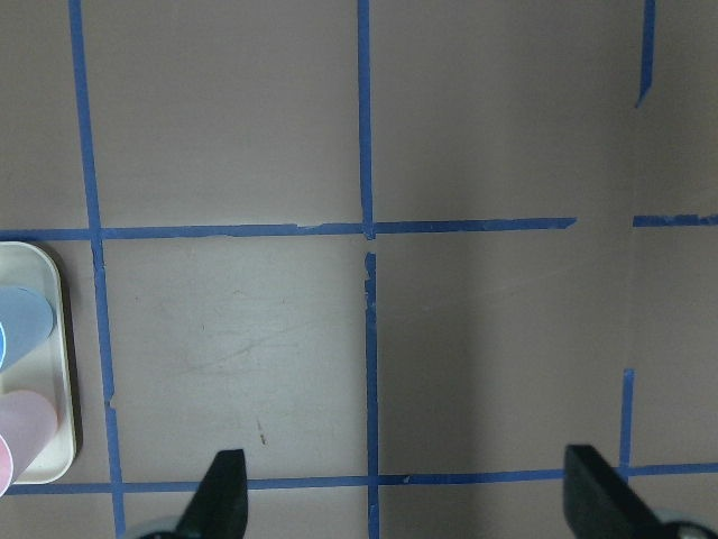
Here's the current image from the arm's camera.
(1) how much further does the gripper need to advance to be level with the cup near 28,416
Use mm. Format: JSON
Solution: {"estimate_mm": 270}
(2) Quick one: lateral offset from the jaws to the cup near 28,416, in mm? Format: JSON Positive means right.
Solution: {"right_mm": -295}
